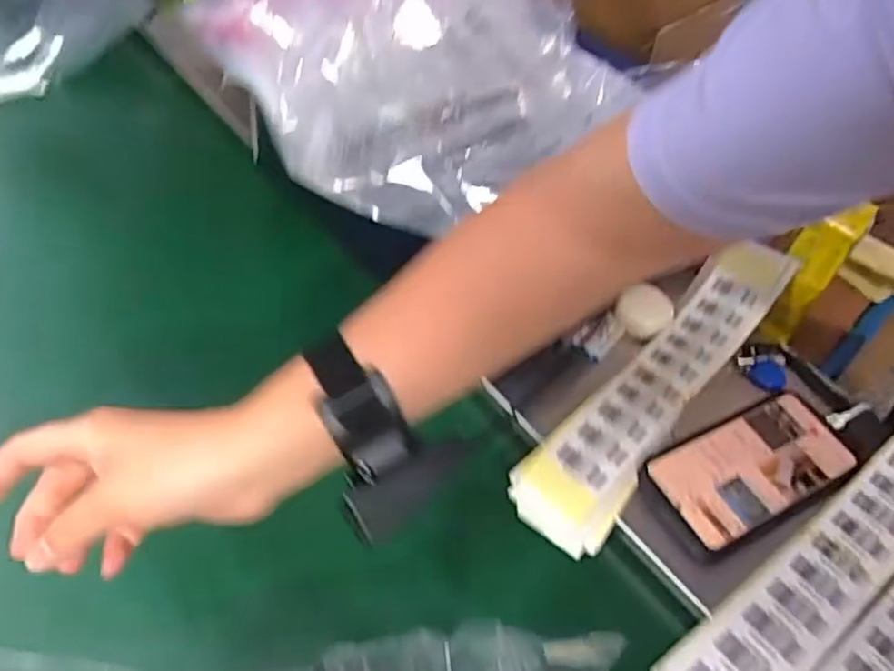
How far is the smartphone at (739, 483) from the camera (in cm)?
52.1
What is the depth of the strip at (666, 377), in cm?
56.3
